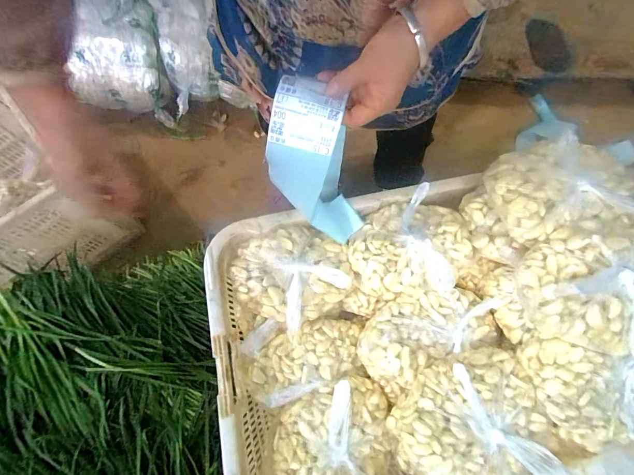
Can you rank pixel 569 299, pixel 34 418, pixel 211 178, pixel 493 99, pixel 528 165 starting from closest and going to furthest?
pixel 569 299, pixel 528 165, pixel 34 418, pixel 211 178, pixel 493 99

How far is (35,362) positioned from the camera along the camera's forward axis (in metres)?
0.56

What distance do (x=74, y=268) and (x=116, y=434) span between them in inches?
13.58

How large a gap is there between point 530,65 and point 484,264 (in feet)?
2.42

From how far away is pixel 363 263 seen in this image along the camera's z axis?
52.3 cm

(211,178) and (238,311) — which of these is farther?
(211,178)

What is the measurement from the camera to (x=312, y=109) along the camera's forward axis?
317 mm

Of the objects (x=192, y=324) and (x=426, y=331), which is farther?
(x=192, y=324)

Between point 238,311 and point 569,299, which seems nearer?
point 569,299

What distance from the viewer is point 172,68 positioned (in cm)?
78.3

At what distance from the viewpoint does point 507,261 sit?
48.7 centimetres

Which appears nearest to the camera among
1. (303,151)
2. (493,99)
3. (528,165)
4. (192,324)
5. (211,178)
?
(303,151)

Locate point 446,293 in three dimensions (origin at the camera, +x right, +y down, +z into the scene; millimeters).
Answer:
(215, 94, 522)

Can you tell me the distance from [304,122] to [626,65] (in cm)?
116.4

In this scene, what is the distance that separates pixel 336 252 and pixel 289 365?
209 mm

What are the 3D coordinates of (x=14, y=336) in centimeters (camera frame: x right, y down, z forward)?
(-54.8, 17.9, 56.8)

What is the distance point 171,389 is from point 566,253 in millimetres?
706

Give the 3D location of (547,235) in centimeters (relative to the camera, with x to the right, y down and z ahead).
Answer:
(32.7, -0.3, 44.5)

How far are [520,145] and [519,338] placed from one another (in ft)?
2.42

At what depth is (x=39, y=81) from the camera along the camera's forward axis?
249mm

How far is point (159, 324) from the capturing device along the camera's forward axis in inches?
26.54

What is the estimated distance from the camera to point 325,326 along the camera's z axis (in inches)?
21.85

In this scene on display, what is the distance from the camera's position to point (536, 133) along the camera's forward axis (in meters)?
0.98
